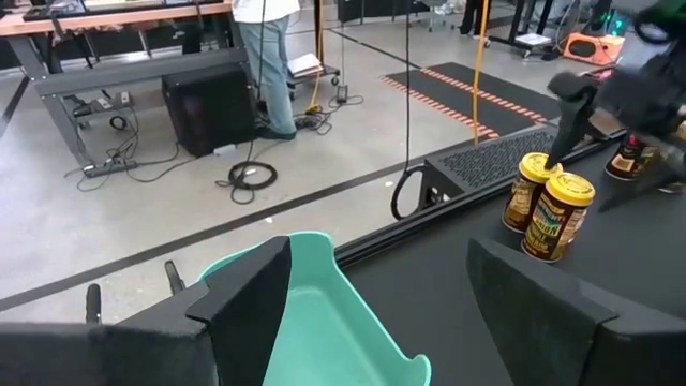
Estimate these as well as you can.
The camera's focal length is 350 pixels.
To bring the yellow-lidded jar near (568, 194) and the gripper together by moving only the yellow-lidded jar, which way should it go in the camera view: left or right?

left

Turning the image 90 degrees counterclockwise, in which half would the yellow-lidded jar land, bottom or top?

top

